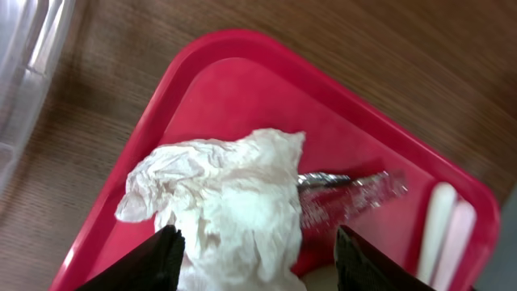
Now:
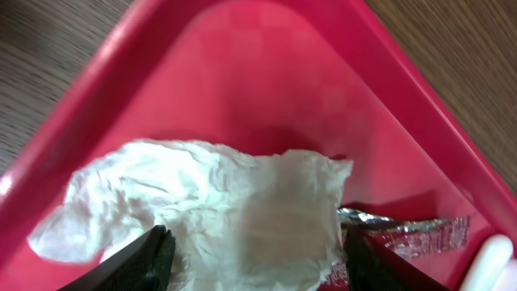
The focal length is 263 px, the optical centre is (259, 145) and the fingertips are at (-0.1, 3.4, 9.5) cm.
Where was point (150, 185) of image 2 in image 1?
[173, 173]
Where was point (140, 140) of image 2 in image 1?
[162, 145]
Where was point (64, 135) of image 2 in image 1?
[131, 157]
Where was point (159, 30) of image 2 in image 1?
[176, 88]
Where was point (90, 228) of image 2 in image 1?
[146, 202]
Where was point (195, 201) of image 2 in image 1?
[202, 177]
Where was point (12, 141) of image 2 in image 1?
[100, 168]
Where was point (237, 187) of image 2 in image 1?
[227, 163]
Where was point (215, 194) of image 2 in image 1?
[214, 170]
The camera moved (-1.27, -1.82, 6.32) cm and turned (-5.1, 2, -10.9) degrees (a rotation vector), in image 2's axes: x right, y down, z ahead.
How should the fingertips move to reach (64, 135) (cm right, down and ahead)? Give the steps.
Match in image 1: (131, 157)
Lens distortion: small
Without the rotation = (131, 157) rotated by (5.1, -2, 10.9) degrees = (121, 108)
Shift in x = 121 - 64 = 57 px
Pixels from centre = 121 - 259 = -138 px
Depth = (focal length · move right - pixels from centre · move ahead) / shift = (263 · (-1.27) - (-138) · 6.32) / 57 = (-334.01 - (-872.16)) / 57 = 538.15 / 57 = 9.4 cm
Right of the camera = (x - centre x) · depth / focal length = (64 - 259) · 9.4 / 263 = -7.0 cm
Down from the camera = (y - centre y) · depth / focal length = (135 - 145) · 9.4 / 263 = -0.4 cm
Offset = (right, down, depth) - fingertips = (-7.0, -0.4, 9.4) - (-0.1, 3.4, 9.5) = (-6.9, -3.8, -0.1) cm
Would closing now pinch that exact spot? no
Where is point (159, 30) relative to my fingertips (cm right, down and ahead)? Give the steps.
Match in image 1: (176, 88)
Lens distortion: small
Without the rotation = (176, 88) rotated by (5.1, -2, 10.9) degrees = (179, 46)
Shift in x = 179 - 159 = 20 px
Pixels from centre = 179 - 259 = -80 px
Depth = (focal length · move right - pixels from centre · move ahead) / shift = (263 · (-1.27) - (-80) · 6.32) / 20 = (-334.01 - (-505.6)) / 20 = 171.59 / 20 = 8.6 cm
Right of the camera = (x - centre x) · depth / focal length = (159 - 259) · 8.6 / 263 = -3.3 cm
Down from the camera = (y - centre y) · depth / focal length = (30 - 145) · 8.6 / 263 = -3.8 cm
Offset = (right, down, depth) - fingertips = (-3.3, -3.8, 8.6) - (-0.1, 3.4, 9.5) = (-3.2, -7.2, -0.9) cm
Would closing now pinch that exact spot? no
